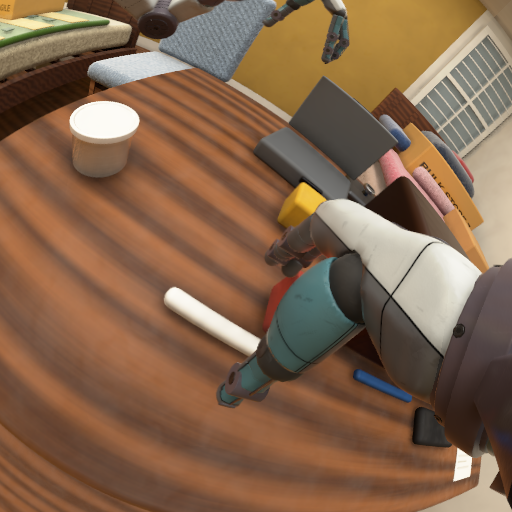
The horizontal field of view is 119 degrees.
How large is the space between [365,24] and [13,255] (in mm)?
2914

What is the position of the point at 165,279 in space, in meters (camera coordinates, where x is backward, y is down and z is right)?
(-0.258, 0.026, -0.100)

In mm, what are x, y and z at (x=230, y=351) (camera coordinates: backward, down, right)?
(-255, 104, -28)

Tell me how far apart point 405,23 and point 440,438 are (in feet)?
9.861

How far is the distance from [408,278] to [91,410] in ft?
0.815

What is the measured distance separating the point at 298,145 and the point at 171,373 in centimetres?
50.4

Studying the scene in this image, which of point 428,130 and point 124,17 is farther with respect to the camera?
point 428,130

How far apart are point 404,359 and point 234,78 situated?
120.33 inches

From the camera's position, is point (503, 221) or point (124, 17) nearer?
point (124, 17)

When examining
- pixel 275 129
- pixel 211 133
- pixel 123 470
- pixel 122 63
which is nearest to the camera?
pixel 123 470

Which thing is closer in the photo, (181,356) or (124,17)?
(181,356)

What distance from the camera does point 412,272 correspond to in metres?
0.068

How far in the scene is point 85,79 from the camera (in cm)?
135.5

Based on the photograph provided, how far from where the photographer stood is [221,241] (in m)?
0.325

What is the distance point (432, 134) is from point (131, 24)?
2.369 metres

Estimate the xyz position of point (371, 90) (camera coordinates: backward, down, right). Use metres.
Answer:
(-1.957, -1.716, 1.197)

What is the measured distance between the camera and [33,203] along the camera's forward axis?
0.672 ft

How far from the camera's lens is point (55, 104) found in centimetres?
109.1

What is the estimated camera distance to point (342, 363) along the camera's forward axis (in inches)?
12.75

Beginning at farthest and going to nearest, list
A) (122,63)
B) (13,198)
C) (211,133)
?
(122,63)
(211,133)
(13,198)

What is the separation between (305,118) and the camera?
514 mm

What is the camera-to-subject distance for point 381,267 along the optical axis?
3.13 inches

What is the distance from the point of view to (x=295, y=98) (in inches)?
90.50
